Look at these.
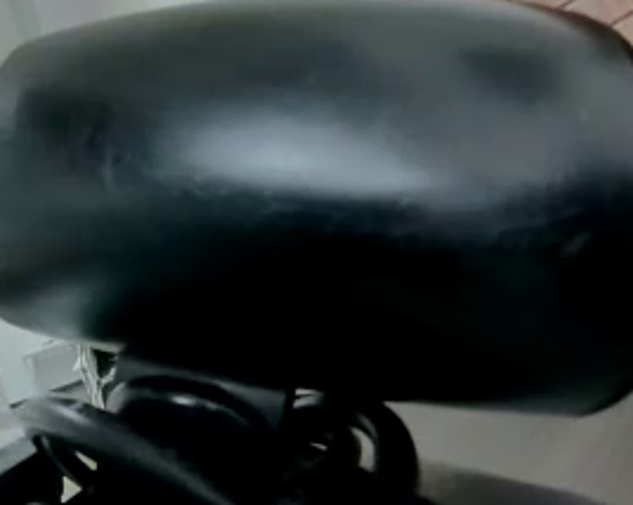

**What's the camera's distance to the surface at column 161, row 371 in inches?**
approx. 3.1 inches

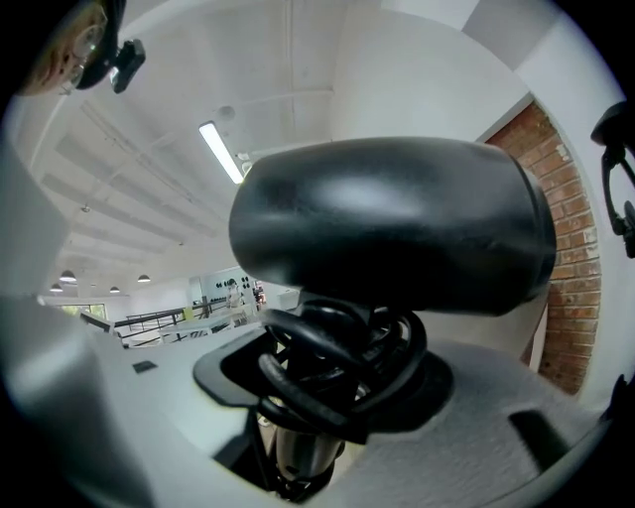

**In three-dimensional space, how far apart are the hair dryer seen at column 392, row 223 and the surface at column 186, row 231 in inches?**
approx. 219.8 inches

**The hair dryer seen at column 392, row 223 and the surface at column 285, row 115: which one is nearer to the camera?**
the hair dryer seen at column 392, row 223

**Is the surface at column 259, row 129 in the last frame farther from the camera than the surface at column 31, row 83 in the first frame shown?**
yes

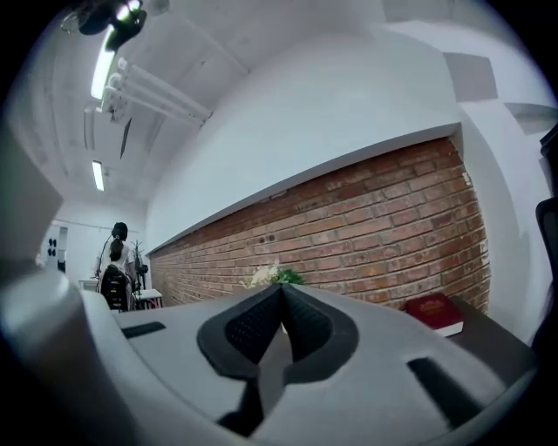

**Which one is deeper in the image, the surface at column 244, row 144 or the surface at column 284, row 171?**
the surface at column 244, row 144

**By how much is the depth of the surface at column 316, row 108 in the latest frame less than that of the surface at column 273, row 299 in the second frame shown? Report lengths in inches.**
175.4 inches

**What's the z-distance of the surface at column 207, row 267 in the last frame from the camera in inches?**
approx. 41.3 inches

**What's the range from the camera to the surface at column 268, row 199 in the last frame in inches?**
approx. 31.1 inches

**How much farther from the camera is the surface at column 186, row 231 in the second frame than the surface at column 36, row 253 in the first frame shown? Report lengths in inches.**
145.6 inches

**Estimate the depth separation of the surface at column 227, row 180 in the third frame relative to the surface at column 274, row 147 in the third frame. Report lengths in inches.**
approx. 6.7 inches

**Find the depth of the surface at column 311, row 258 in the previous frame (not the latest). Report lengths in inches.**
approx. 2.7 inches

